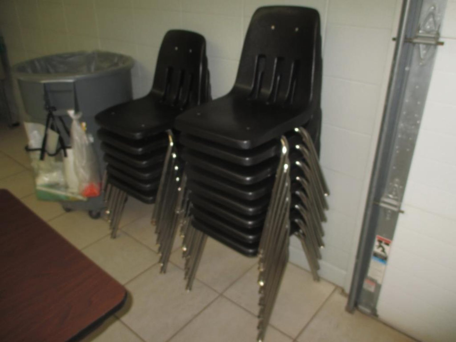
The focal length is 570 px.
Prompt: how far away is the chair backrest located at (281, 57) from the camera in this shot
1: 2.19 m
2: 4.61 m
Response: 1

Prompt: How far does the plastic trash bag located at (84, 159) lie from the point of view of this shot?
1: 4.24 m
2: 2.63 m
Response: 2

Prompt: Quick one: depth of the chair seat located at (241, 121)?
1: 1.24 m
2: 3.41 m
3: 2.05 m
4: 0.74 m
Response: 3

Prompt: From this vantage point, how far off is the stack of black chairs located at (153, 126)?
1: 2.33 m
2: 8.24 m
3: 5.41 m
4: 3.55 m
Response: 1

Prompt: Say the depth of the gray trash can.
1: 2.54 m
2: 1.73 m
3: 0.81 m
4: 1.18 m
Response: 1

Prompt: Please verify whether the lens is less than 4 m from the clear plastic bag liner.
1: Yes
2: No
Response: 1

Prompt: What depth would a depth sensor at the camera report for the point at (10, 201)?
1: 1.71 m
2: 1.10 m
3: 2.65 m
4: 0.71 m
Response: 1

